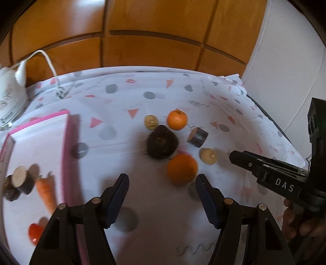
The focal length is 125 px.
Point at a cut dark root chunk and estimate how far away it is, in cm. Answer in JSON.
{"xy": [197, 137], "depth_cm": 20.2}
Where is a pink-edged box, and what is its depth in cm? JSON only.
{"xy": [68, 150], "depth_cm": 14.7}
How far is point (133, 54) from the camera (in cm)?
34.9
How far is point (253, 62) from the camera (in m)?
0.493
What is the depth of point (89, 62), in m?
0.305
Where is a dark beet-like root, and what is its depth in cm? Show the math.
Pixel: (162, 142)
Edge pixels: (150, 156), (171, 131)
Size in pixels = sqrt((171 - 150)**2 + (156 - 131)**2) = 33 px
True size ~ 4.9 cm
Depth = focal length * true size / size in pixels = 125 * 4.9 / 33 = 18.6 cm
